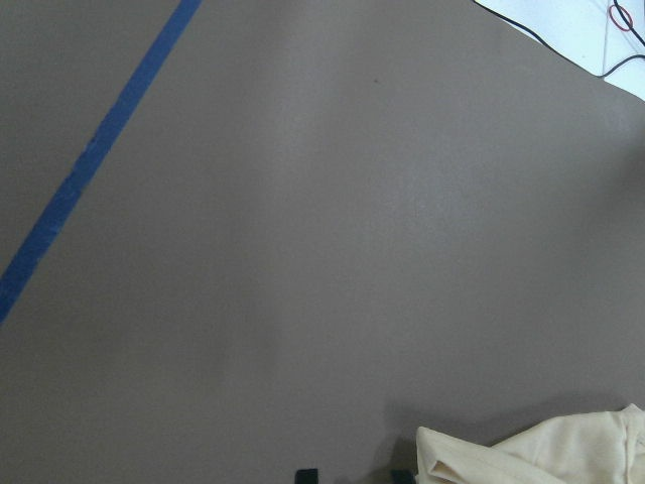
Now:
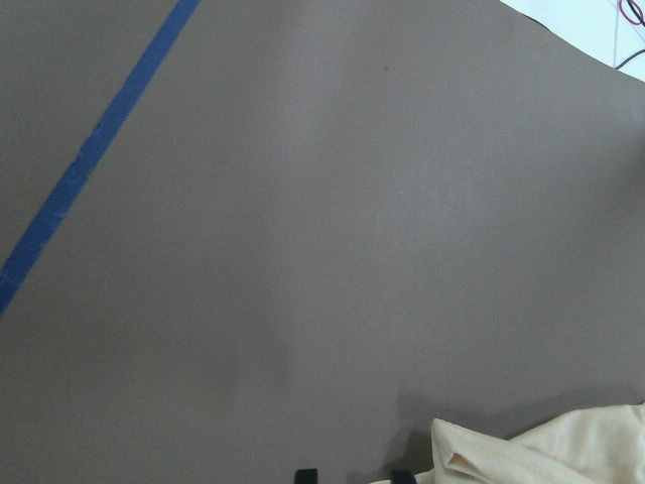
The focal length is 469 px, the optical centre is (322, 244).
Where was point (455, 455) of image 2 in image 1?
[438, 462]
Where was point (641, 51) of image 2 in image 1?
[629, 58]
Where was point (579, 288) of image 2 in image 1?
[563, 297]
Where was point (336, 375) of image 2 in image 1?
[324, 384]
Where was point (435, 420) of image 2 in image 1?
[420, 428]
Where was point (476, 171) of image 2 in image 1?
[463, 183]
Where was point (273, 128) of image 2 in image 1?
[265, 141]
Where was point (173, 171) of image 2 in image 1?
[166, 185]
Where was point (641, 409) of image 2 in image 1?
[620, 416]
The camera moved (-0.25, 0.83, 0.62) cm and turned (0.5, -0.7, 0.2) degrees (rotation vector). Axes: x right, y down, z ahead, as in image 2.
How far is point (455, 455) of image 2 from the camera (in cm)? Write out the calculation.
Match in image 1: (438, 462)
Lens distortion: small
Corrected for the turn = (438, 462) rotated by (-0.5, 0.7, -0.2) degrees = (445, 467)
Disparity in y = 467 − 455 = 12 px
Pixels from centre = 467 − 244 = 223 px
Depth = (focal length × move down − pixels from centre × move ahead) ÷ disparity = (469 × 0.83 − 223 × 0.62) ÷ 12 = (389.27 − 138.26) ÷ 12 = 251.01 ÷ 12 = 20.9 cm
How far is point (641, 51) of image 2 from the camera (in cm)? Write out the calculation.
Match in image 1: (629, 58)
Lens distortion: small
Corrected for the turn = (629, 58) rotated by (-0.5, 0.7, -0.2) degrees = (636, 60)
Disparity in y = 60 − 51 = 9 px, too small to triangulate
Estimated depth ≈ 58.0 cm
